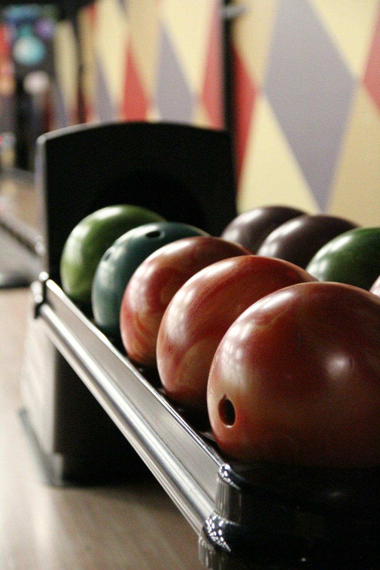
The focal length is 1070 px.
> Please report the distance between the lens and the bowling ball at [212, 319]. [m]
It's 1.33 meters away.
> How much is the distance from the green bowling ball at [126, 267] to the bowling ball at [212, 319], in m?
About 0.37 meters.
